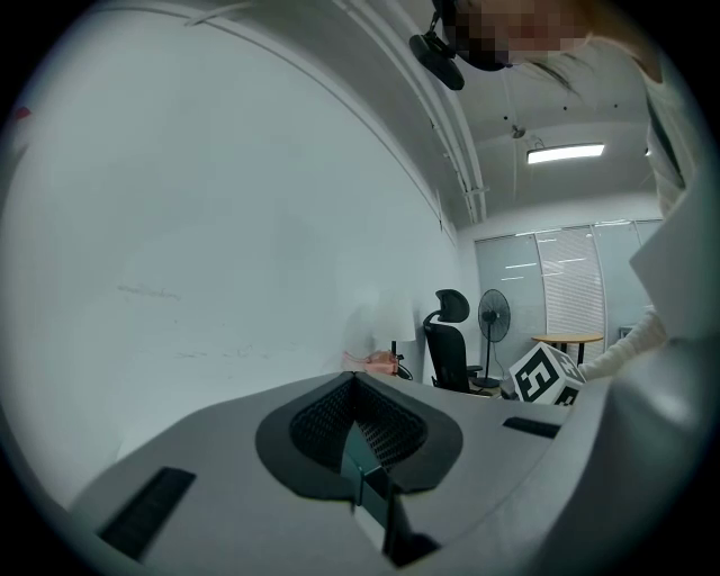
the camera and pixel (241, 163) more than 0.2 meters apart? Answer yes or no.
yes
